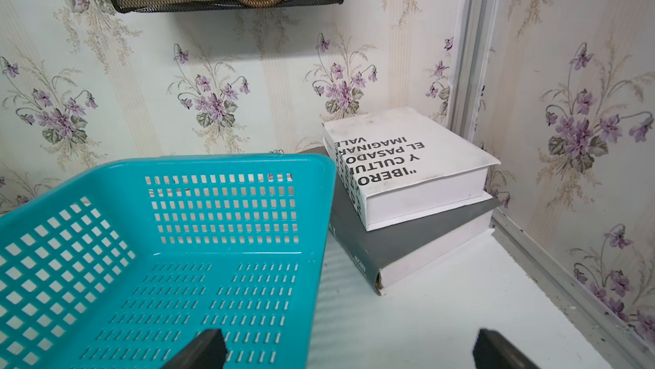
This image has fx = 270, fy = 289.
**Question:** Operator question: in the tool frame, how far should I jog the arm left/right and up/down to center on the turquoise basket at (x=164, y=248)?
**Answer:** left: 0.217m and down: 0.109m

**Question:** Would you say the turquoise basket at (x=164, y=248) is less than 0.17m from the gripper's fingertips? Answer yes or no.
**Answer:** no

